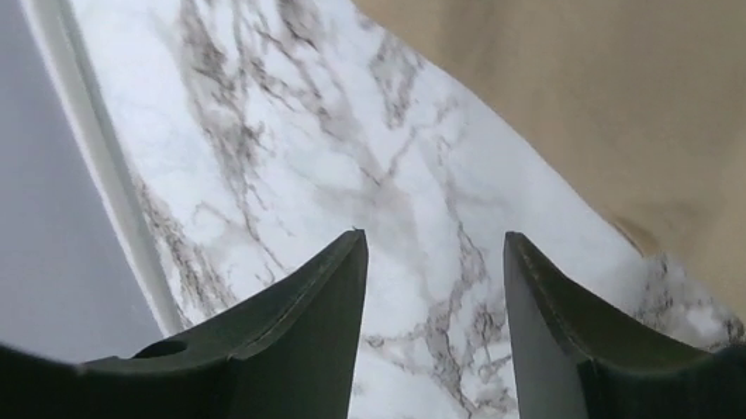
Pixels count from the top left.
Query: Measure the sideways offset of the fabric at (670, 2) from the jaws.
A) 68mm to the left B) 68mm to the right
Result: B
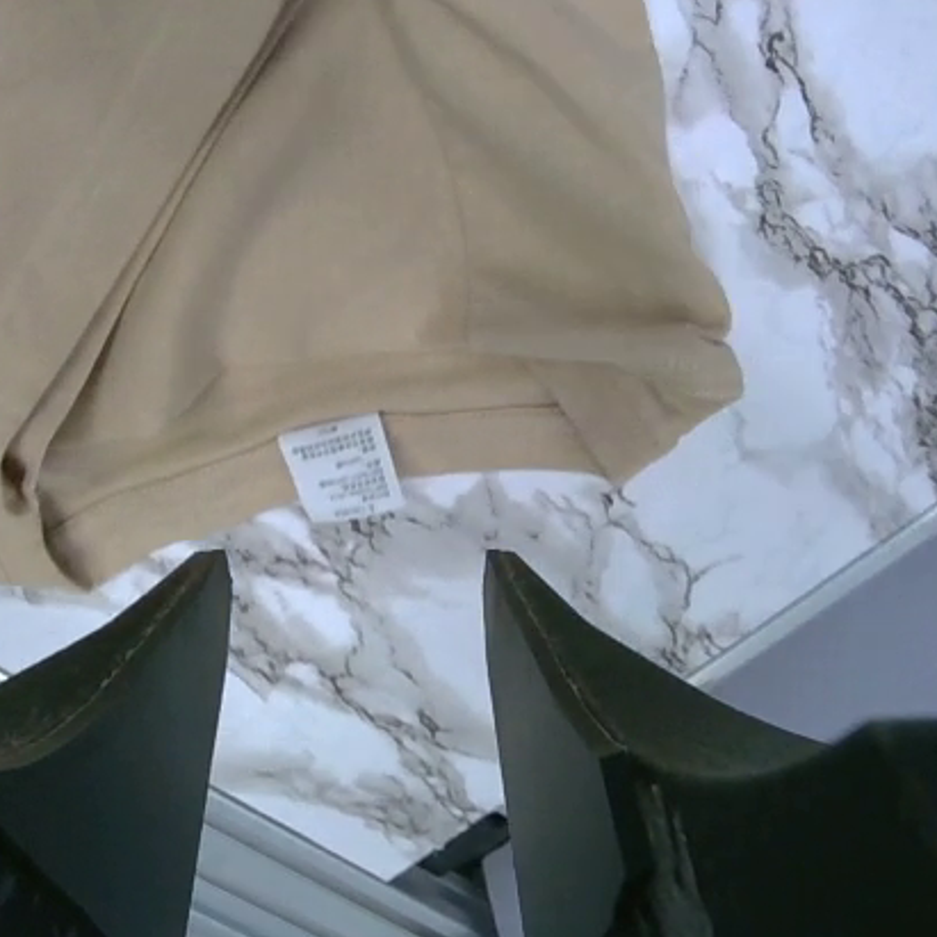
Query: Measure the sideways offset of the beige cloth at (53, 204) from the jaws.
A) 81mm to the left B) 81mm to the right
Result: A
